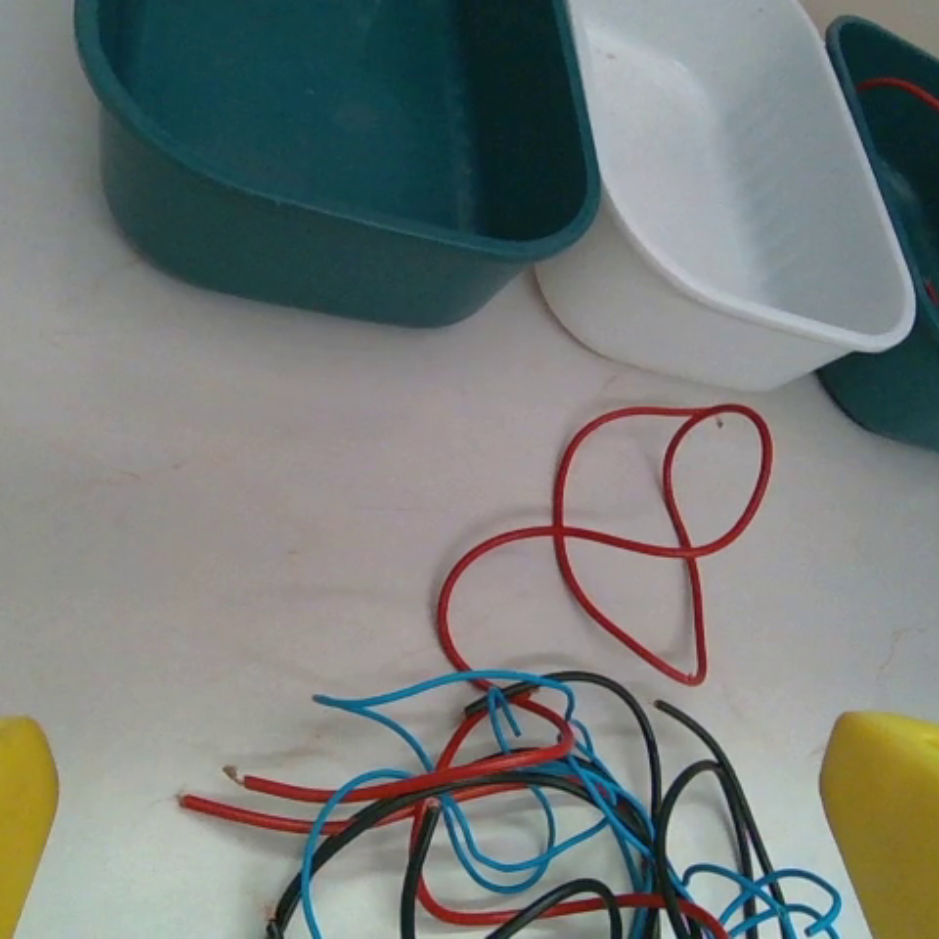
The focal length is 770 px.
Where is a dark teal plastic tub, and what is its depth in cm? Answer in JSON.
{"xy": [351, 157], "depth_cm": 30.4}
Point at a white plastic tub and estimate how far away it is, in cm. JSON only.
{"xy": [738, 263], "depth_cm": 38.9}
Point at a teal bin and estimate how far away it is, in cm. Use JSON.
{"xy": [934, 396], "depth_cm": 33.9}
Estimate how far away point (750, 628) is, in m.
0.296
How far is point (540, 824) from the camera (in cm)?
22.9
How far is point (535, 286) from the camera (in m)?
0.322
